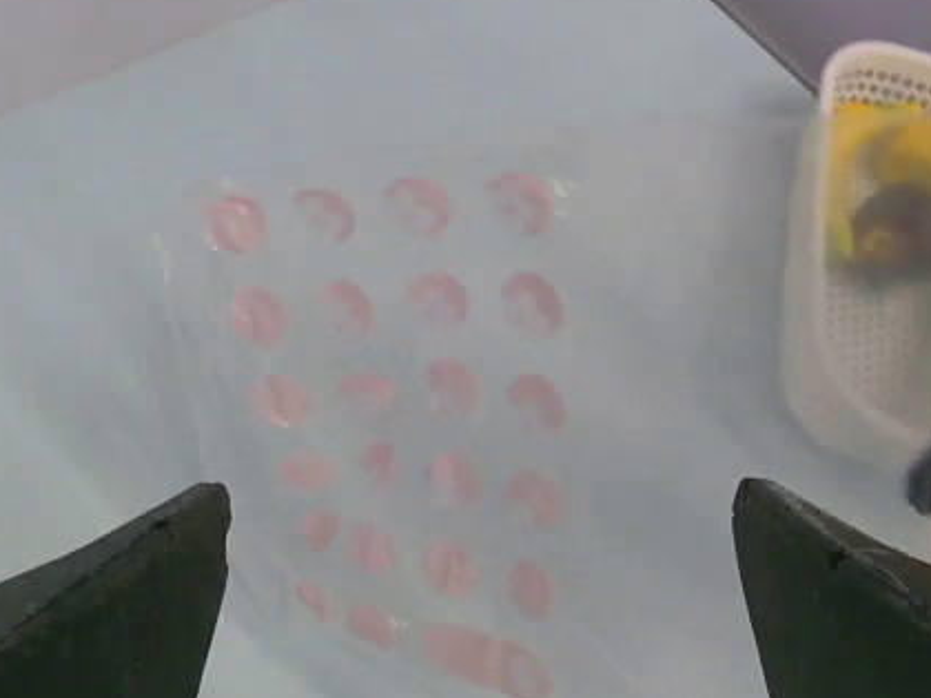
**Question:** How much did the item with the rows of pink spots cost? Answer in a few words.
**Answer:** Can't tell from the photo.

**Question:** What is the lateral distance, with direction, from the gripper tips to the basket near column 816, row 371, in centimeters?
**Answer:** right: 21.3 cm

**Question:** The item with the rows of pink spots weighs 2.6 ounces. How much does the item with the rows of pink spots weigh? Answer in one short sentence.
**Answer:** It weighs 2.6 ounces.

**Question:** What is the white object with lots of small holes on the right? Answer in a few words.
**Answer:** A white plastic basket.

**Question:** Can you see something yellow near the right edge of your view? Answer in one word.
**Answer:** Yes

